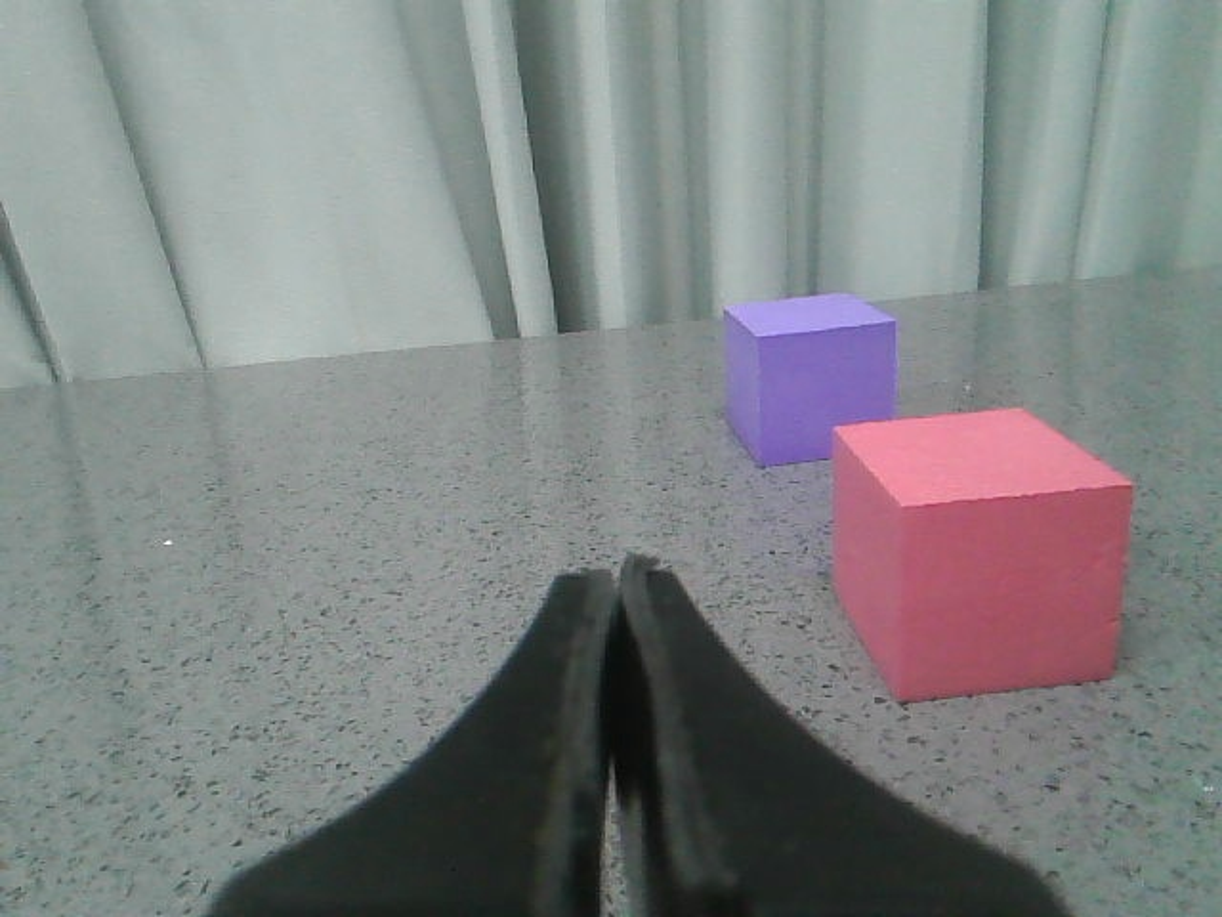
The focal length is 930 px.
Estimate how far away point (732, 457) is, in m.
0.421
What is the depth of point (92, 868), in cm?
22.2
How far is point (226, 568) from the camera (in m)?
0.362
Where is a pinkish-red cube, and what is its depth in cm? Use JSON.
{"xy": [982, 526], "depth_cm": 23.8}
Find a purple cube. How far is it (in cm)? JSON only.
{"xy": [812, 358], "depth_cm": 39.4}
